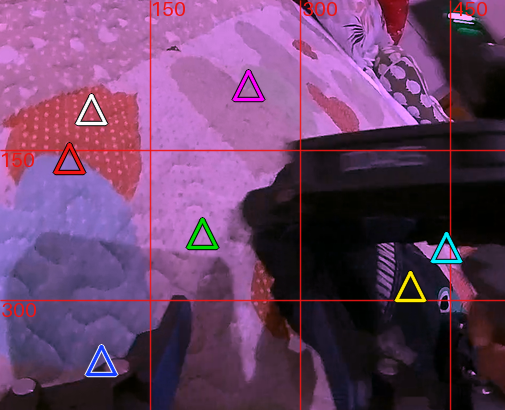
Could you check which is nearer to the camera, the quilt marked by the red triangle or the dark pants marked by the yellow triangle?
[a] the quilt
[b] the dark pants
a
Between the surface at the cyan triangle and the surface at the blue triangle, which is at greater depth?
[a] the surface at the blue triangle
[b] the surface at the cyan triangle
b
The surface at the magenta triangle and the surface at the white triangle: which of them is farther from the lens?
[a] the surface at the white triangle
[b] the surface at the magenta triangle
b
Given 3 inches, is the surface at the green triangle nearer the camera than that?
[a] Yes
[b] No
b
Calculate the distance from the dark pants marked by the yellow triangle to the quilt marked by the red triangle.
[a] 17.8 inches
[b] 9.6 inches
b
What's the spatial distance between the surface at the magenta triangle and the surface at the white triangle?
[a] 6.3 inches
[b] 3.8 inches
a
